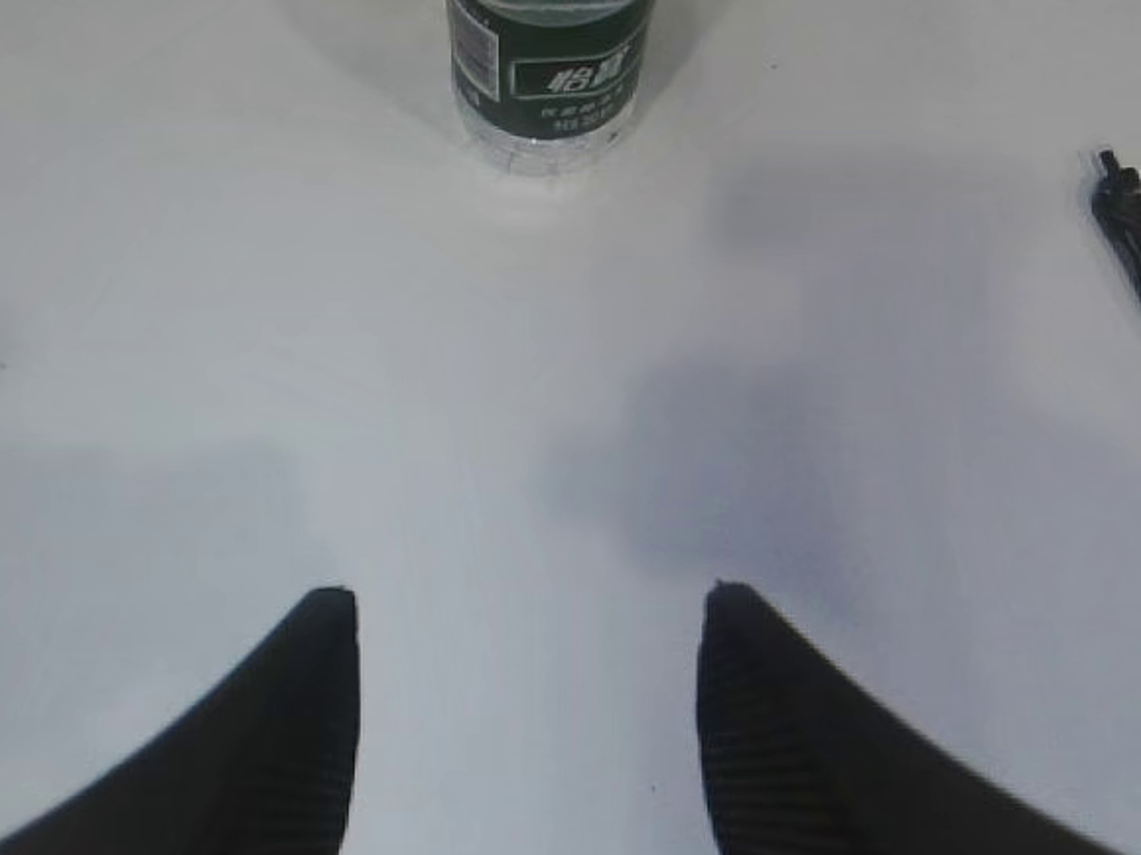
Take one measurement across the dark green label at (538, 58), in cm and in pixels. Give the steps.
Actual span ≈ 5.5 cm
Opposite edges: (454, 52), (640, 66)
Span in the image = √((640 − 454)² + (66 − 52)²) = 187 px
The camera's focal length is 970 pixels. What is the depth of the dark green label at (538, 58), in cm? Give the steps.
Distance = focal length × actual span / span in the image = 970 × 5.5 / 187 = 28.5 cm
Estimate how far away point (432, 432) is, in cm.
30.2
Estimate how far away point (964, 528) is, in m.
0.294
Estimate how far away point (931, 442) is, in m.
0.302
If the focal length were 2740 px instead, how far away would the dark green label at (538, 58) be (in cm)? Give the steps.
Distance = focal length × actual span / span in the image = 2740 × 5.5 / 187 = 80.6 cm
